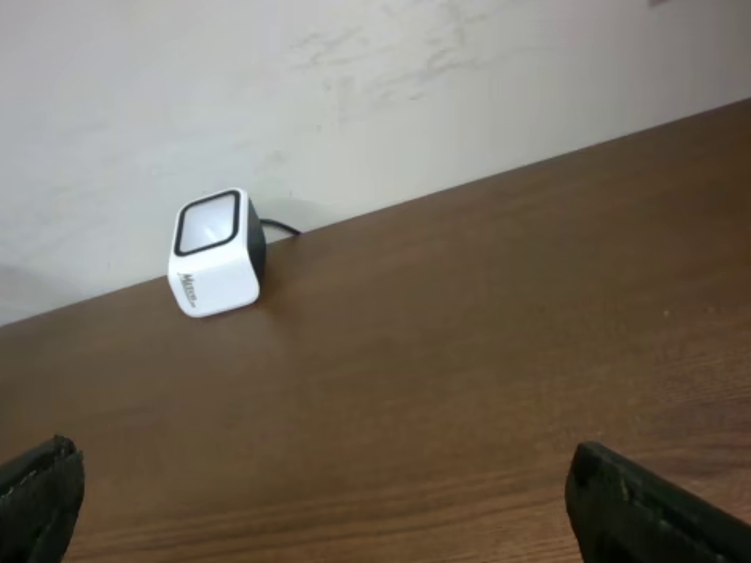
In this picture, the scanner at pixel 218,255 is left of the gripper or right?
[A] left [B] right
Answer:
A
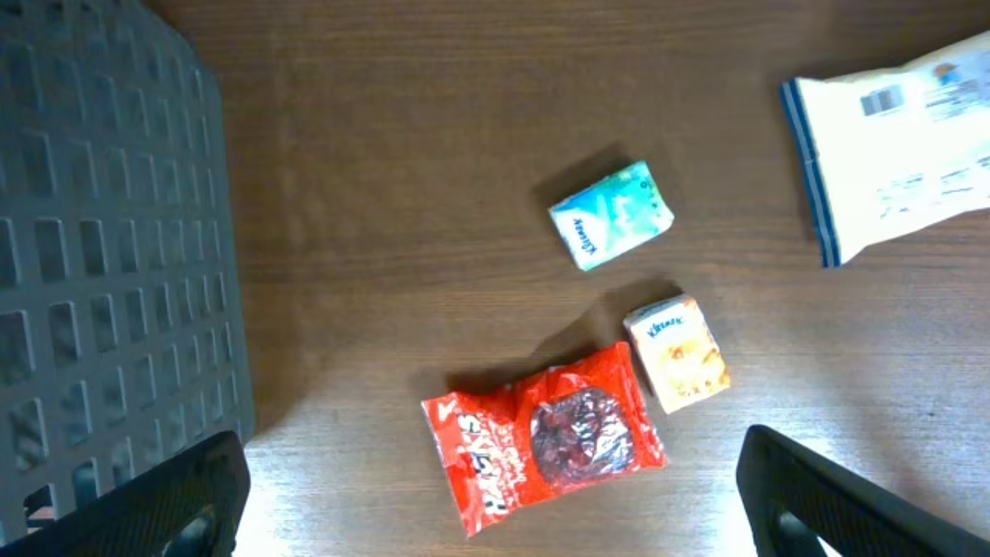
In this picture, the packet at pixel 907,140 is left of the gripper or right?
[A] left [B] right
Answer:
B
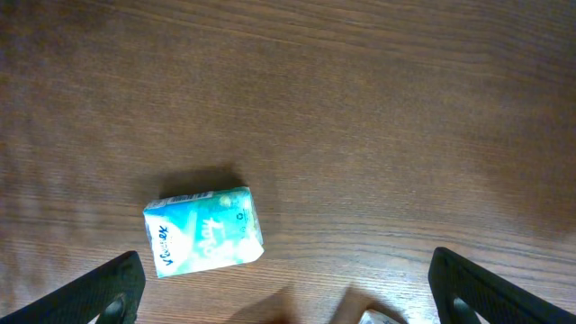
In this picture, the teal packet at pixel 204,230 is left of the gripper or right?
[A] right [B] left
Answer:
B
